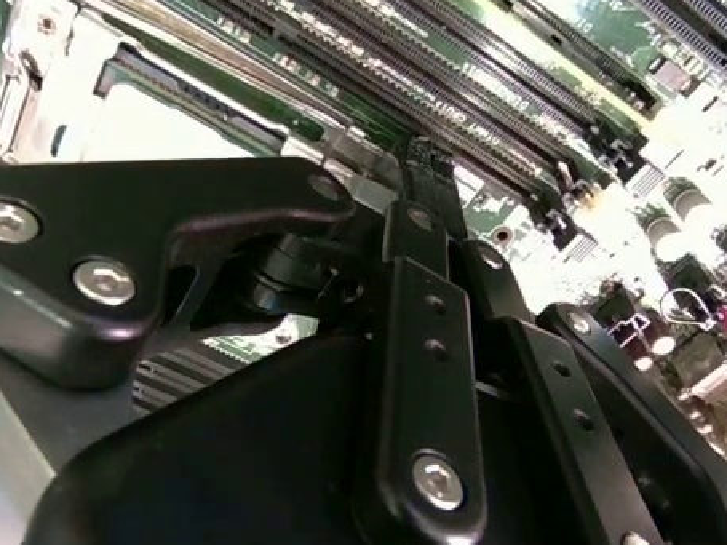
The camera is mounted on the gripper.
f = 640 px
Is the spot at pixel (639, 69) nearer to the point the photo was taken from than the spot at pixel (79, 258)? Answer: no
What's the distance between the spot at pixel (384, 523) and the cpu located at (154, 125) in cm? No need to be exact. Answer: ~11cm
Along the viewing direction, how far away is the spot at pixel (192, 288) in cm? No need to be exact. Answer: ~10cm
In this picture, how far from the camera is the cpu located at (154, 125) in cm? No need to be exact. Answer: ~14cm
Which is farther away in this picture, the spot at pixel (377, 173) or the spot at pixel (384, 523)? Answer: the spot at pixel (377, 173)
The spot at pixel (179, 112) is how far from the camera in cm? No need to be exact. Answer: ~14cm
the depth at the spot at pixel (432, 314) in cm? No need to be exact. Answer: ~10cm
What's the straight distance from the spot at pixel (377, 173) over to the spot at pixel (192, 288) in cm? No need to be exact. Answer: ~7cm
